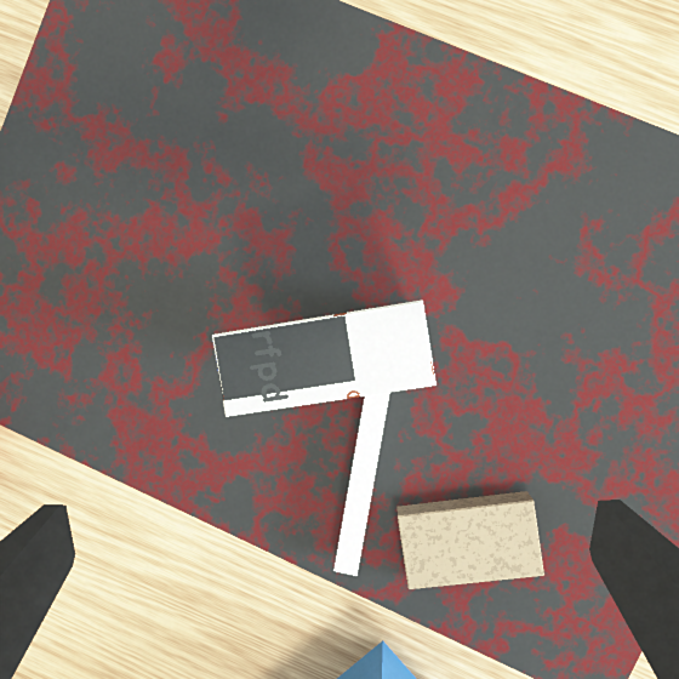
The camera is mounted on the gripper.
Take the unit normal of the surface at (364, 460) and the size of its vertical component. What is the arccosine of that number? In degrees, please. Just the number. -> 0
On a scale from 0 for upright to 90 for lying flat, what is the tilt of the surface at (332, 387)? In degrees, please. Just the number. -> 90
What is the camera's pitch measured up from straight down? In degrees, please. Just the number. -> 6
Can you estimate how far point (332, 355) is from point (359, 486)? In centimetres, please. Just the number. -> 17
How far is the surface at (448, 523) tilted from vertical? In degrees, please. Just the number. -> 90
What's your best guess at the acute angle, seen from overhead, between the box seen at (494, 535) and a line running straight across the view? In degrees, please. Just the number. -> 9
